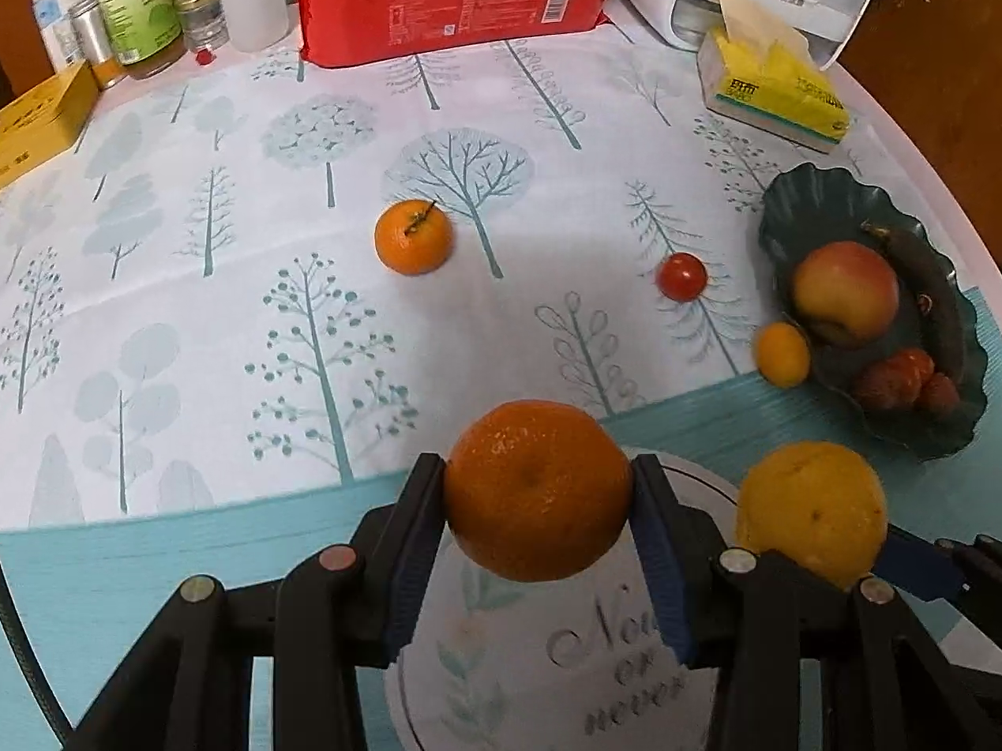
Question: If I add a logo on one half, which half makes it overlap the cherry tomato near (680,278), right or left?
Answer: Right.

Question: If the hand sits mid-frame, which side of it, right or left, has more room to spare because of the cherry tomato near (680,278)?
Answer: Left.

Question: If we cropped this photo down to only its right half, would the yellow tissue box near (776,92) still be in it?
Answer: Yes.

